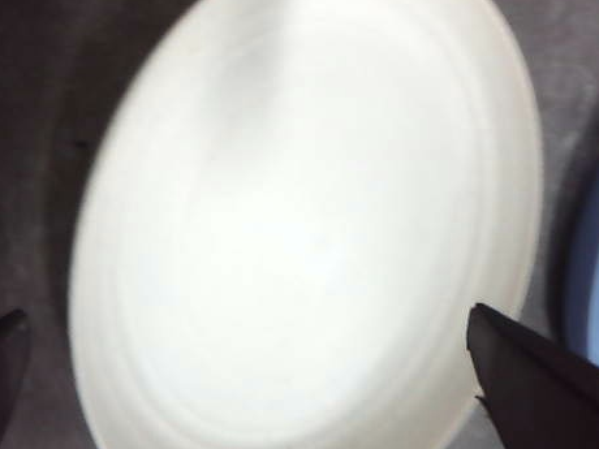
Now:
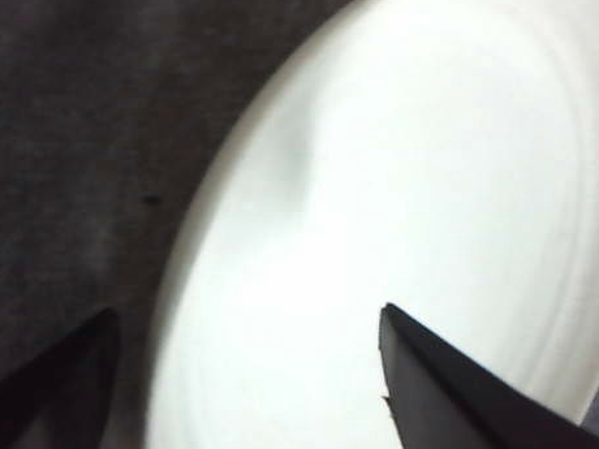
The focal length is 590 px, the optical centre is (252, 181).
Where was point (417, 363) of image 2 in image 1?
on the gripper
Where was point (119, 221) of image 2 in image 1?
[54, 160]
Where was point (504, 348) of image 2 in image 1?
[424, 296]
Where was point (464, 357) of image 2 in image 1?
on the gripper
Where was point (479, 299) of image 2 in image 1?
[393, 249]
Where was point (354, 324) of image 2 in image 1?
[273, 262]
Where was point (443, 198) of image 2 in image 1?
[347, 156]
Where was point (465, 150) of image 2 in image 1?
[363, 114]
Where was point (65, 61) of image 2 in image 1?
[3, 29]
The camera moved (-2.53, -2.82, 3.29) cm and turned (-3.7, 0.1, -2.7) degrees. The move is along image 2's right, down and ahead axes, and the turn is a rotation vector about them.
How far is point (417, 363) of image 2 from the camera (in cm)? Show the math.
Same point in image 1: it moves with the camera, so can't triangulate
Estimated depth ≈ 9.8 cm
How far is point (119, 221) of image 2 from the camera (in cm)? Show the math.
Same point in image 1: (54, 160)
Lens distortion: small
Without the rotation = (54, 160) rotated by (3.7, -0.1, 2.7) degrees = (54, 112)
Disparity in y = 112 - 221 = -109 px
Pixels from centre = 112 - 181 = -69 px
Depth = (focal length × move down - pixels from centre × move ahead) / disparity = (590 × (-2.82) - (-69) × 3.29) / (-109) = (-1663.8 - (-227.01)) / (-109) = -1436.79 / (-109) = 13.2 cm
